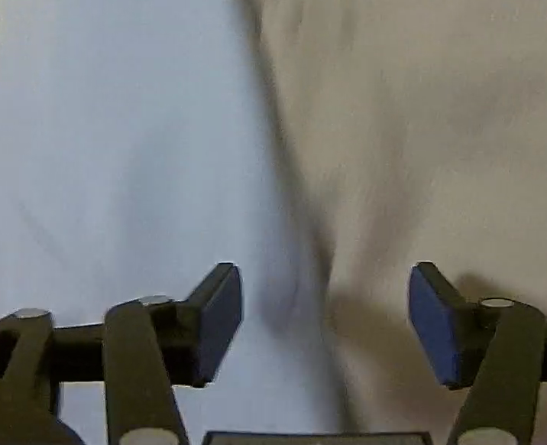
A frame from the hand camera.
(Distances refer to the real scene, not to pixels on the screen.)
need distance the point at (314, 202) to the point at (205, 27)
80 mm.
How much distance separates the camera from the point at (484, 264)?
158 mm.
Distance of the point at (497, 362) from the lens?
76 mm.
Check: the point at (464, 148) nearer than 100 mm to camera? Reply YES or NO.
NO.
